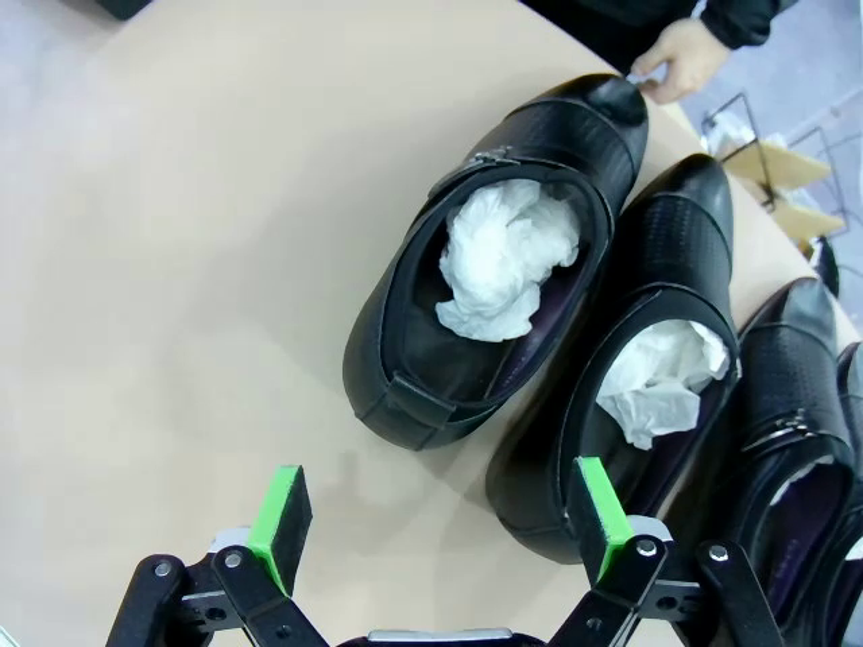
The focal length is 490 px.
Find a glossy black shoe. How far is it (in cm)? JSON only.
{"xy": [573, 124], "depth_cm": 24.0}
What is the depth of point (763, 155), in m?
1.031
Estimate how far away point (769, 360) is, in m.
0.261
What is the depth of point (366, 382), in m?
0.190
